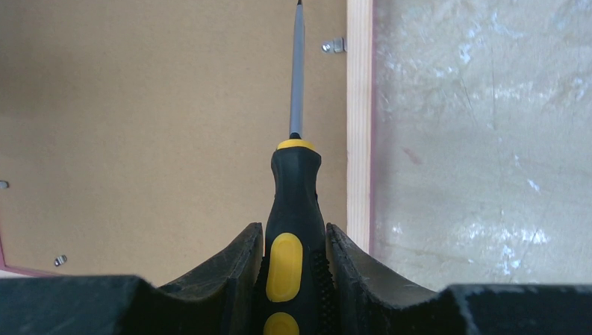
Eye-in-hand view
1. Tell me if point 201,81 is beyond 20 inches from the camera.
no
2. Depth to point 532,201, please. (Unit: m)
0.194
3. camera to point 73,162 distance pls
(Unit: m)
0.312
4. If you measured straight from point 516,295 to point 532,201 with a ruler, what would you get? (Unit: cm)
20.3
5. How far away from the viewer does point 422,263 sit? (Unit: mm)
223
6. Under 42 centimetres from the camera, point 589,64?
yes
